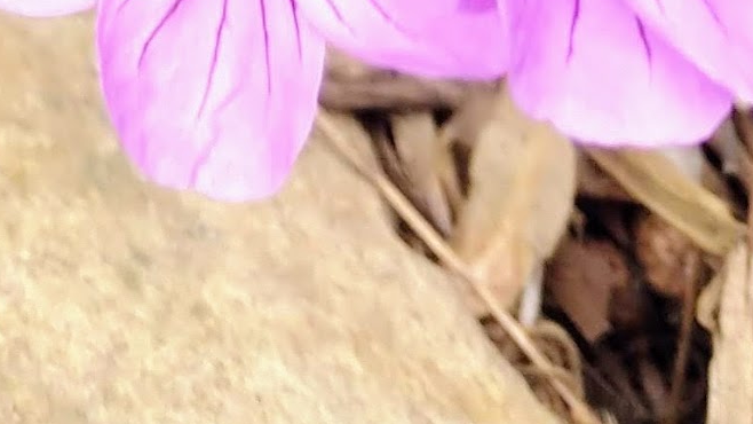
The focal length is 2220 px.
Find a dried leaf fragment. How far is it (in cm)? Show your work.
Location: (515, 201)
Opposite edges: (499, 300), (528, 118)
Apparent span = √((528 - 499)² + (300 - 118)²) = 184 px
True span ≈ 1.2 cm
Distance = focal length · true span / apparent span = 2220 · 1.2 / 184 = 14.5 cm
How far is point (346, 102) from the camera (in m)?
0.15
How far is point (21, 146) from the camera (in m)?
0.14
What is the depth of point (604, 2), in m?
0.12
